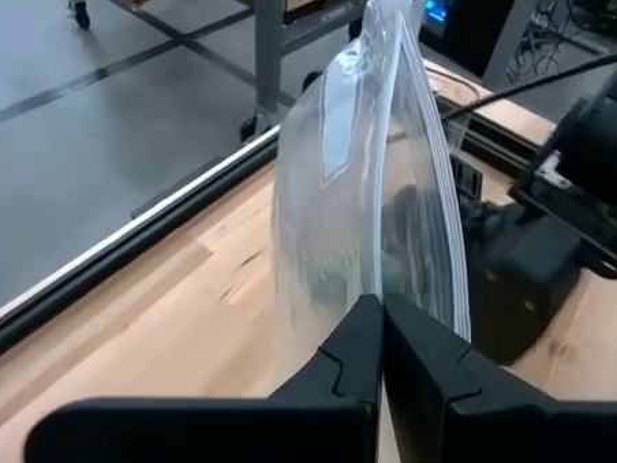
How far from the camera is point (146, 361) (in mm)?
408

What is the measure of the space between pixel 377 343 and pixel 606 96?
243 mm

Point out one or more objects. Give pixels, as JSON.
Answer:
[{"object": "clear plastic bag", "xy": [367, 180]}]

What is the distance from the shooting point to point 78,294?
0.441m

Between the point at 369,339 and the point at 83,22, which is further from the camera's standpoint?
the point at 83,22

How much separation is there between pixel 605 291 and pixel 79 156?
178.2 centimetres

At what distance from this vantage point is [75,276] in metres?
0.442

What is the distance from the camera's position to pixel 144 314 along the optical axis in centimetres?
43.7

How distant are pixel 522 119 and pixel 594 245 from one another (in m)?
0.530

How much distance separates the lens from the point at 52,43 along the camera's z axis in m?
2.214

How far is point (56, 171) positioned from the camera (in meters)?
1.690

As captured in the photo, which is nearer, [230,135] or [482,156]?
[482,156]

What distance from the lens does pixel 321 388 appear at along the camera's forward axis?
0.200 ft

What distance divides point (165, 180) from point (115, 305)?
1.321 meters

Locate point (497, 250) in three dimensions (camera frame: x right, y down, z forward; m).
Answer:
(0.104, 0.011, 0.235)

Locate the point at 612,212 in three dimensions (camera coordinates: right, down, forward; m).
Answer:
(0.173, -0.011, 0.238)

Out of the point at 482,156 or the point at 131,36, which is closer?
the point at 482,156

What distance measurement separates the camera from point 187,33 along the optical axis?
2.383m
